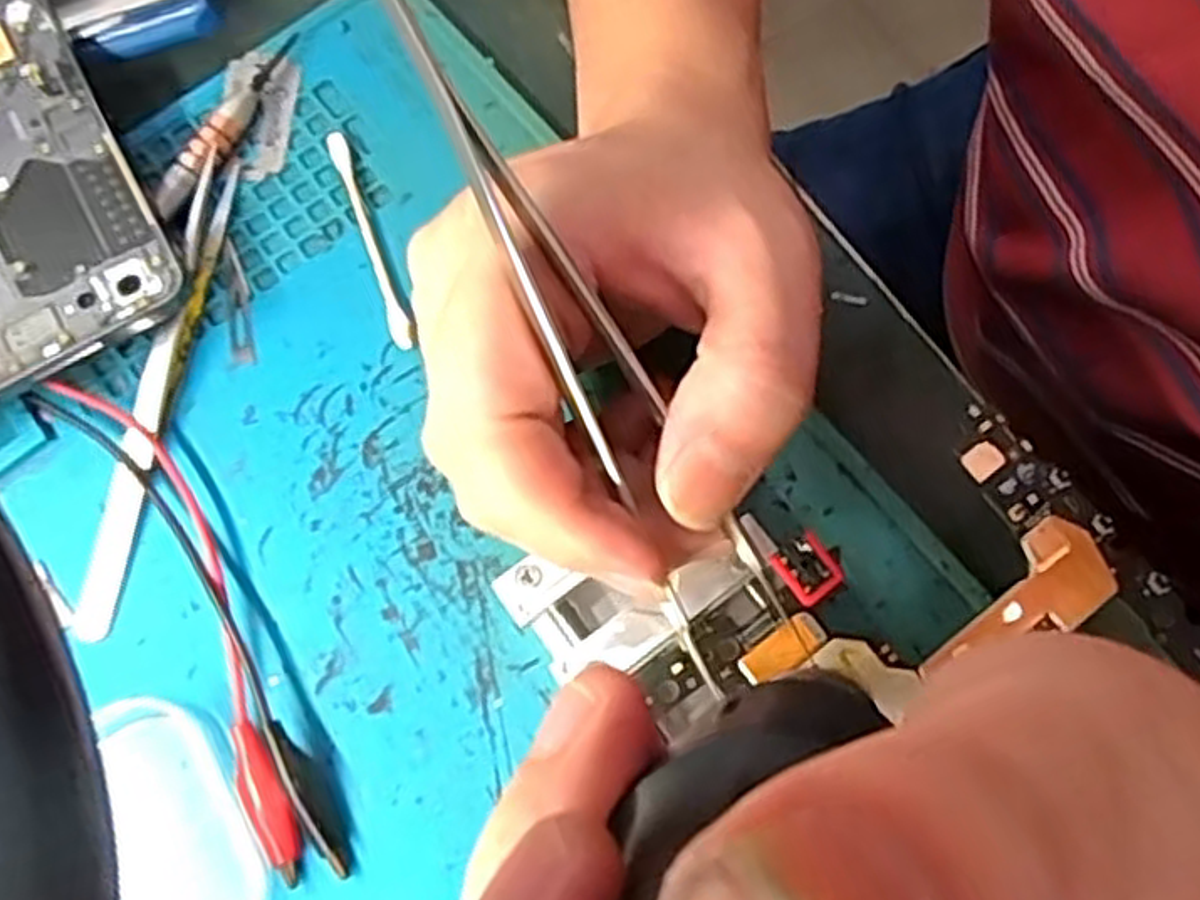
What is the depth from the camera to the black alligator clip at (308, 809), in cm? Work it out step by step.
Edge pixels: (280, 723), (338, 877)
Real size across the line of sight: about 3.9 cm
Apparent size = sqrt((338 - 280)^2 + (877 - 723)^2) = 165 px
Focal length: about 1010 px
Depth = focal length * real size / apparent size = 1010 * 3.9 / 165 = 23.9 cm
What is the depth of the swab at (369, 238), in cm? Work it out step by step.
Edge pixels: (333, 130), (408, 351)
Real size across the line of sight: about 6.6 cm
Apparent size = sqrt((408 - 333)^2 + (351 - 130)^2) = 233 px
Depth = focal length * real size / apparent size = 1010 * 6.6 / 233 = 28.6 cm
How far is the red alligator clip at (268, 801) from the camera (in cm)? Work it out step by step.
Edge pixels: (234, 721), (297, 880)
Real size across the line of sight: about 4.0 cm
Apparent size = sqrt((297 - 234)^2 + (880 - 721)^2) = 171 px
Depth = focal length * real size / apparent size = 1010 * 4.0 / 171 = 23.6 cm
